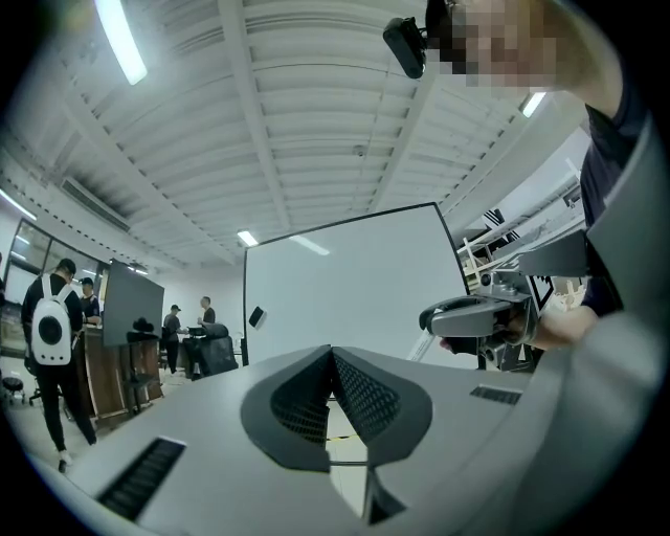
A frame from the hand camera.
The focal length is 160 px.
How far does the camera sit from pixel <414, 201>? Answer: 2.73 metres
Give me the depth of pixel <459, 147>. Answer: 1.53 metres
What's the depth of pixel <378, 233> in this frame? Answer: 0.81 metres
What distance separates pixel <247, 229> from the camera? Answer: 2.23 metres
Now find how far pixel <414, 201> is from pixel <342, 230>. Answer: 2.62 metres
